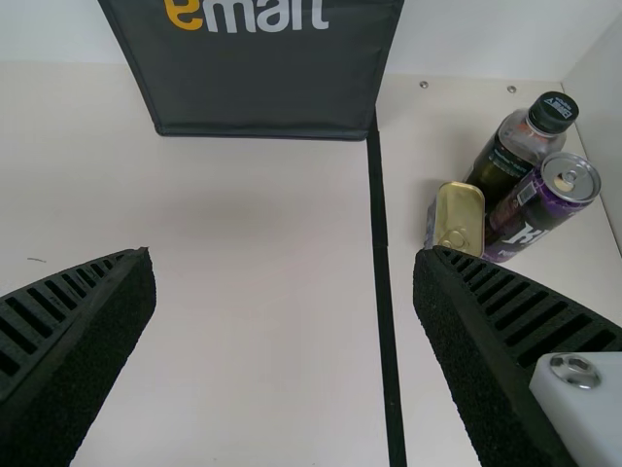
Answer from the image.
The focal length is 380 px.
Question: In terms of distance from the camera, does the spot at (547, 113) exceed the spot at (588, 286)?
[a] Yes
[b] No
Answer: [b] No

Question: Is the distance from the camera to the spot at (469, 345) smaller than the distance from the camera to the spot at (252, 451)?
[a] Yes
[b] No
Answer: [a] Yes

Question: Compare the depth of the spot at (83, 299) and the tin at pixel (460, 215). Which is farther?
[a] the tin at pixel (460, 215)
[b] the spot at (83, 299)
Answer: [a] the tin at pixel (460, 215)

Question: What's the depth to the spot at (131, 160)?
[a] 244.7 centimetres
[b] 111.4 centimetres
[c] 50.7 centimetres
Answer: [c] 50.7 centimetres

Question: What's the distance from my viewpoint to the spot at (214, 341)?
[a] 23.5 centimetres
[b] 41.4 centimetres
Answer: [b] 41.4 centimetres

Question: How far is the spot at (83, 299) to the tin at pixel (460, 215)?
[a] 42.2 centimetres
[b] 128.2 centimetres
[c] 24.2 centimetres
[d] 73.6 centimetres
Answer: [a] 42.2 centimetres

